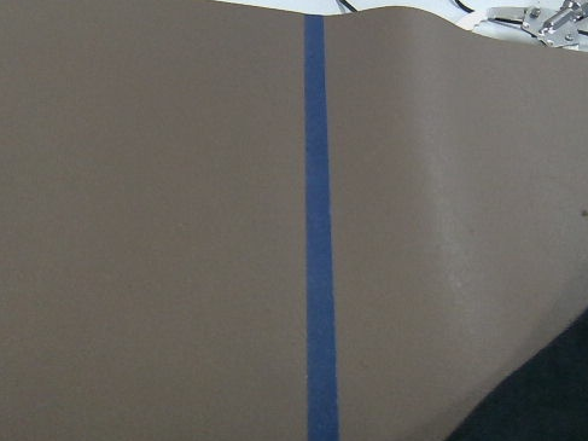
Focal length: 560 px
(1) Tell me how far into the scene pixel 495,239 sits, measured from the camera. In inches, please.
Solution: 9 inches
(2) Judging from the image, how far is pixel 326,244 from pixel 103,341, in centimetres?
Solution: 9 centimetres
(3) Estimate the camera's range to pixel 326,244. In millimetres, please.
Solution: 218 millimetres
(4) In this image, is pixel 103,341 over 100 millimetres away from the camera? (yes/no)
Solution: Yes
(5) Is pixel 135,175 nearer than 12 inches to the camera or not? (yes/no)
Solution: Yes
